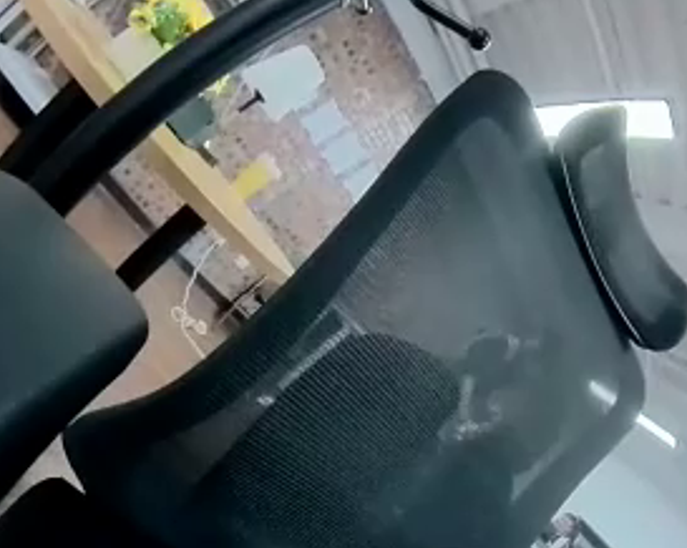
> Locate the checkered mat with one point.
This photo doesn't show any checkered mat.
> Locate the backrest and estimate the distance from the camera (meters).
(366,411), 0.29 meters
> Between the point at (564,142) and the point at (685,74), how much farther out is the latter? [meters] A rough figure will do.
By about 1.05 meters.
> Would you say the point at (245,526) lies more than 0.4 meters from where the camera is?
No
